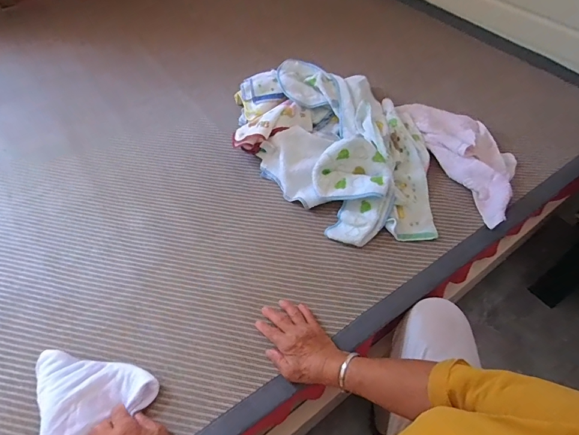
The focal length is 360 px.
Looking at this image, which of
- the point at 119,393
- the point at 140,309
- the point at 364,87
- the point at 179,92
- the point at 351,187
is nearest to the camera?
the point at 119,393

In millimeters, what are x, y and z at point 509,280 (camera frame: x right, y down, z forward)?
(708, 203, 1113)

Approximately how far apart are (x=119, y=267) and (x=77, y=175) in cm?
30.0

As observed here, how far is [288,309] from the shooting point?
642 millimetres

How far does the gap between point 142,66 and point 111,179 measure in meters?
0.553

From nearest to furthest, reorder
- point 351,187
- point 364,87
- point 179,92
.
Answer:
point 351,187
point 364,87
point 179,92

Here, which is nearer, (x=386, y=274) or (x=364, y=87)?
(x=386, y=274)

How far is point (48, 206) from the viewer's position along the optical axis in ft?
2.775

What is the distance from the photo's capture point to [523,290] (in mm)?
1110

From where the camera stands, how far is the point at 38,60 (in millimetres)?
1295

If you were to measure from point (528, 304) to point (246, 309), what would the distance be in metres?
0.977

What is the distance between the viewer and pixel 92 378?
22.39 inches

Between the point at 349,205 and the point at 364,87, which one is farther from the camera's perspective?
the point at 364,87

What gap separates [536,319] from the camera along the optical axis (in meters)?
1.125

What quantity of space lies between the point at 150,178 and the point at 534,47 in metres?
1.247

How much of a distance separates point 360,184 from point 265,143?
0.802ft

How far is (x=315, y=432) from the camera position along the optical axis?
0.898 metres

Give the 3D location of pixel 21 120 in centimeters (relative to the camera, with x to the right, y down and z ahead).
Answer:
(-74.8, -27.2, 106.7)

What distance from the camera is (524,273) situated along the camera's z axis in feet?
3.567

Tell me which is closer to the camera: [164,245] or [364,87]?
[164,245]

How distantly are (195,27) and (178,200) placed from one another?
863 millimetres

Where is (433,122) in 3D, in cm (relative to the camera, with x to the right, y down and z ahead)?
(37.7, -24.8, 91.8)

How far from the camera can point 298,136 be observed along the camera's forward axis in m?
0.862
